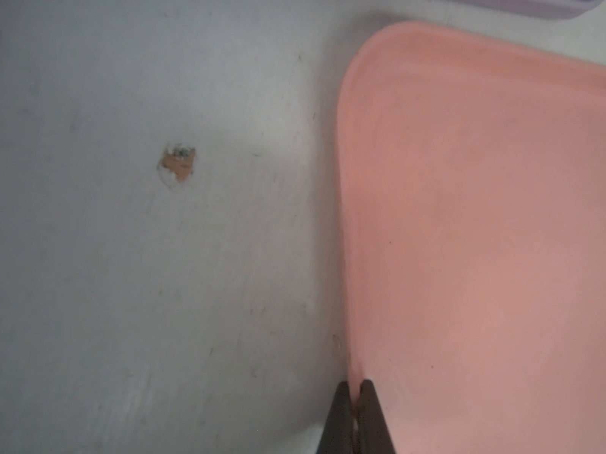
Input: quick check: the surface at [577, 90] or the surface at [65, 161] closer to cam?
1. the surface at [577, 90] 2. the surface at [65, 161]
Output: 2
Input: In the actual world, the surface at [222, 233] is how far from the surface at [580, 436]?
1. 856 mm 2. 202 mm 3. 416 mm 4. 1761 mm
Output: 2
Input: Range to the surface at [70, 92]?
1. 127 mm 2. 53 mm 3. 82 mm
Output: 3
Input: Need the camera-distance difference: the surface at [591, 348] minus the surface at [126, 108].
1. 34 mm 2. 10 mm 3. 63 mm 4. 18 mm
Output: 1
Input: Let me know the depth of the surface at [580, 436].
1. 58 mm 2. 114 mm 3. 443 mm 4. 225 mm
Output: 2
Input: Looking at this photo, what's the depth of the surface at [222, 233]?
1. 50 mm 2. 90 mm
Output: 2
